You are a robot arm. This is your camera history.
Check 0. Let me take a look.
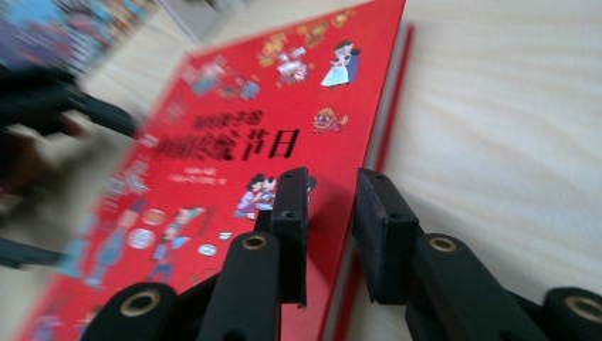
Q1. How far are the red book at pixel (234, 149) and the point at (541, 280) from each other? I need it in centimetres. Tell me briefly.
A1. Close to 13.5cm.

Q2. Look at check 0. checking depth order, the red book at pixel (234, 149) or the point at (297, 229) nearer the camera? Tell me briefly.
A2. The point at (297, 229) is the nearer one.

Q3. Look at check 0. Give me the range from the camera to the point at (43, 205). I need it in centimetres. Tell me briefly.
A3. Maybe 24.3cm.

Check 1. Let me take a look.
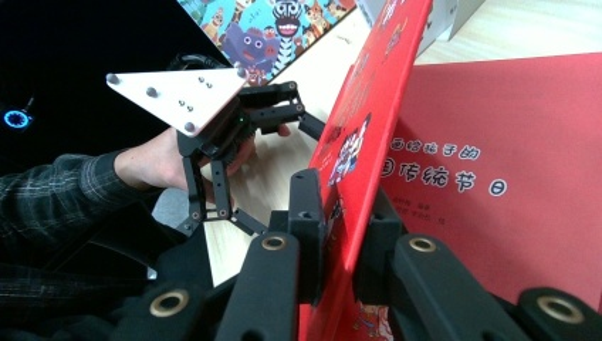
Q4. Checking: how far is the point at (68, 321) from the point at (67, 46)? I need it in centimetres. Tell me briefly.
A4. The distance is about 102.3cm.

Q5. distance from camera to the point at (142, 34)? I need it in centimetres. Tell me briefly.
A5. That's 106.8cm.

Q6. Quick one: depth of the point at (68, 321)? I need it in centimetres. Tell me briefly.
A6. Depth: 35.1cm.

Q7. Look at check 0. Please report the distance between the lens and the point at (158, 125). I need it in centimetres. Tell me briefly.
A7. About 20.6cm from the camera.

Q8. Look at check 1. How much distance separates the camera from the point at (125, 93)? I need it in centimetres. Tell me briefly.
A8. Maybe 20.7cm.

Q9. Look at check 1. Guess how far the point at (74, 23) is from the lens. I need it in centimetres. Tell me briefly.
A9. Estimated at 98.9cm.

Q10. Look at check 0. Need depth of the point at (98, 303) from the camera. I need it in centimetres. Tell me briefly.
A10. It's roughly 13.7cm from the lens.

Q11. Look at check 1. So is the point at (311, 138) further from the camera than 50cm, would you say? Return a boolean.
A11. False

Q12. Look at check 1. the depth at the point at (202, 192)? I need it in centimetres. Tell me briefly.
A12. Its depth is about 26.4cm.

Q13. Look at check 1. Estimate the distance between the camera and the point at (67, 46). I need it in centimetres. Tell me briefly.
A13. 101.7cm, roughly.

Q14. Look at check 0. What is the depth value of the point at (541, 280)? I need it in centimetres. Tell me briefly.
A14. 9.1cm from the camera.

